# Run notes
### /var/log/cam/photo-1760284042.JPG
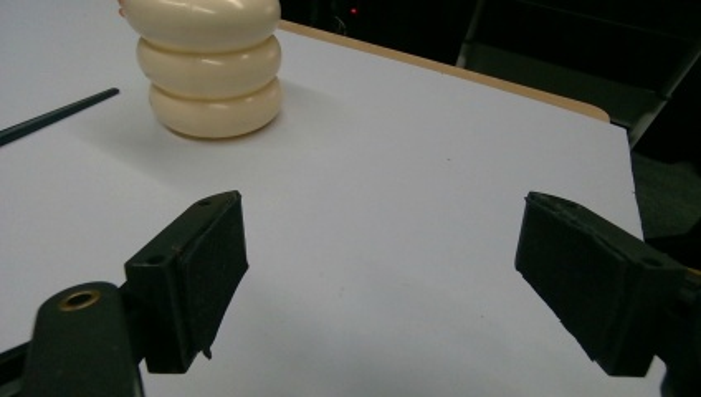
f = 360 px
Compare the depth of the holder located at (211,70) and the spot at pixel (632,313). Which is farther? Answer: the holder located at (211,70)
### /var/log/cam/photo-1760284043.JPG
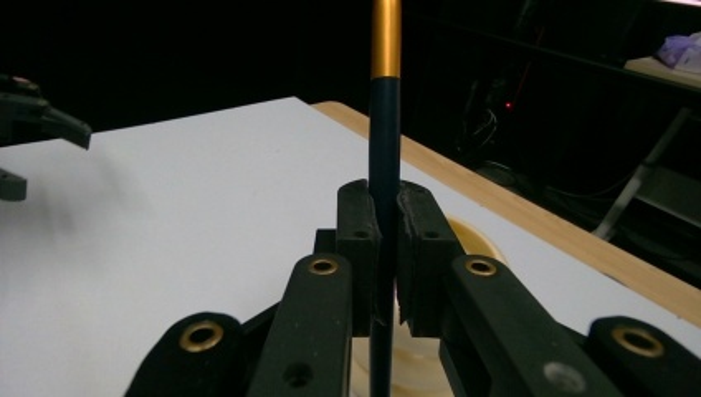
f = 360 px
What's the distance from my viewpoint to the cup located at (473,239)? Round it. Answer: approximately 9 inches
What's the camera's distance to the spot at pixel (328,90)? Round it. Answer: approximately 64 inches
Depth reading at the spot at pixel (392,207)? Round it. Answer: approximately 4 inches
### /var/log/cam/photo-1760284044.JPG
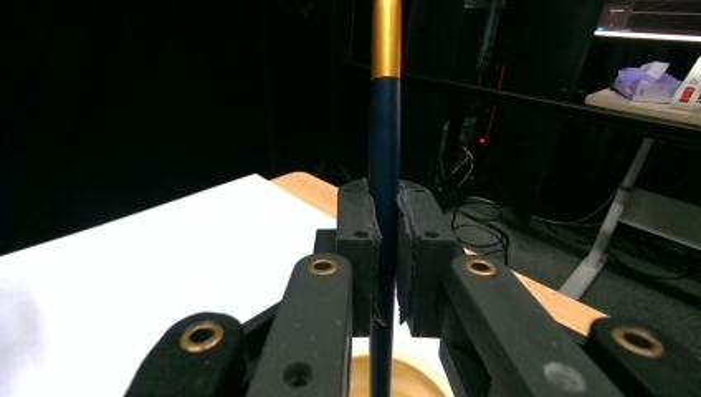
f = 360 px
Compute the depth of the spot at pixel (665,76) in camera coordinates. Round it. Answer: approximately 37 inches
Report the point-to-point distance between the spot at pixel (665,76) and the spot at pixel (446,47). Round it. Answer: approximately 26 inches
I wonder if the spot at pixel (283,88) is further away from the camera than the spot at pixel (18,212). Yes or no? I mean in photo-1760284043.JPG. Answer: yes
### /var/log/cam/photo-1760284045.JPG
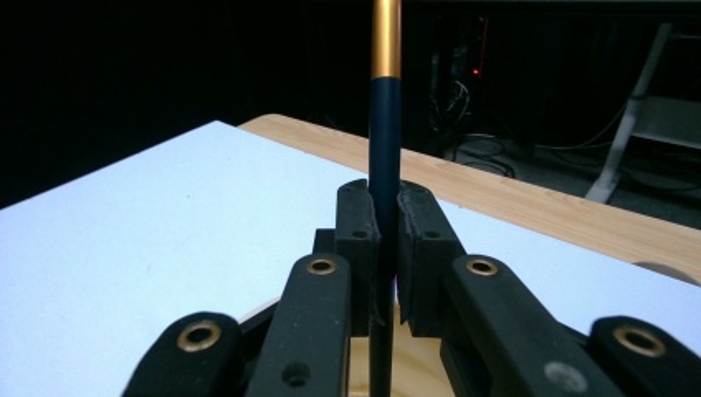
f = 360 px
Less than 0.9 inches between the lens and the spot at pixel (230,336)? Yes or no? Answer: no
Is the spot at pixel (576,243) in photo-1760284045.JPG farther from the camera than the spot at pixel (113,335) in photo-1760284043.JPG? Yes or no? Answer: yes
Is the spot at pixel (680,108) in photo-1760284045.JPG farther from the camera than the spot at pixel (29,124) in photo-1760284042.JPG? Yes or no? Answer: yes
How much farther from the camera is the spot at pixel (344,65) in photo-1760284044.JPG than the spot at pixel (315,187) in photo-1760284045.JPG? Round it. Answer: 41 inches
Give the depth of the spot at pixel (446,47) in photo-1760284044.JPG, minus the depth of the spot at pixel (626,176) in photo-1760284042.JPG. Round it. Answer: 42 inches
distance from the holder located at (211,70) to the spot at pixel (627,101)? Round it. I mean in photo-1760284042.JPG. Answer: approximately 67 inches
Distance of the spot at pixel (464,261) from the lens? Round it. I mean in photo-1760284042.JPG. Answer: approximately 8 inches
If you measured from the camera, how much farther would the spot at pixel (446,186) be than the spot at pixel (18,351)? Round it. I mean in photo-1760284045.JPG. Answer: approximately 6 inches
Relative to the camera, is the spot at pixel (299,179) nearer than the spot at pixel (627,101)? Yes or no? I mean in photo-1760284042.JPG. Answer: yes
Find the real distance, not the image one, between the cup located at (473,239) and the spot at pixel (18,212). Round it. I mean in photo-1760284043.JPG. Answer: approximately 16 inches
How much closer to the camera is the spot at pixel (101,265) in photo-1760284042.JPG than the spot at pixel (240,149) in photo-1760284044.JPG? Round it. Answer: 46 inches
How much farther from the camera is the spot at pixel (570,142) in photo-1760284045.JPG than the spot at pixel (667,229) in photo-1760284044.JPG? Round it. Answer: 15 inches
